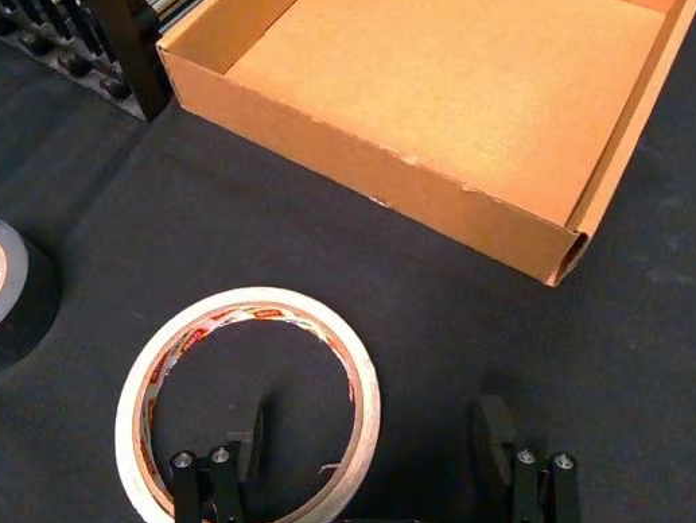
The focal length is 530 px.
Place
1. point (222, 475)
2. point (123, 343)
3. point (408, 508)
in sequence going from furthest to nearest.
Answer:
point (123, 343) > point (408, 508) > point (222, 475)

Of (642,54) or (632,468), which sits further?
(642,54)

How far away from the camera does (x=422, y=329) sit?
0.206m

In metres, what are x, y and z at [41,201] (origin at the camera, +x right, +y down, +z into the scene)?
(-0.141, -0.028, 0.243)

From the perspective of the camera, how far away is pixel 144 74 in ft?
0.799

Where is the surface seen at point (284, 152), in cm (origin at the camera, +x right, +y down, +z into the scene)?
(-2.9, -5.0, 24.6)

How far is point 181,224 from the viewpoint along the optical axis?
23.3cm

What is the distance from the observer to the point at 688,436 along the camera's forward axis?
184mm

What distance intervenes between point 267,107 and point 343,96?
0.186 ft

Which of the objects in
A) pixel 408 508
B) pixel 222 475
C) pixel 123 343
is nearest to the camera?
pixel 222 475

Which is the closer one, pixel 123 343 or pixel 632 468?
pixel 632 468

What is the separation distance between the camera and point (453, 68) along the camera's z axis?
0.901 feet

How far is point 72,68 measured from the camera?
10.61 inches

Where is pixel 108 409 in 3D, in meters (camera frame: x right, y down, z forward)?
(-0.088, 0.054, 0.195)

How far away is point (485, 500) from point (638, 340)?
86mm

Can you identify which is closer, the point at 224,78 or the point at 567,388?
the point at 567,388

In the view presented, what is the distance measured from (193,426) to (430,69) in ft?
0.674

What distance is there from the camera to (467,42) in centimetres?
28.4

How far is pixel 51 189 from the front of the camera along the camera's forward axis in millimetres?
246

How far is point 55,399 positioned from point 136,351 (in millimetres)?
33

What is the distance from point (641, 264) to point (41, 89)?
305 mm

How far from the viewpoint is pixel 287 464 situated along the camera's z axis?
0.604ft

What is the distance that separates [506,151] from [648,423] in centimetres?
12.9
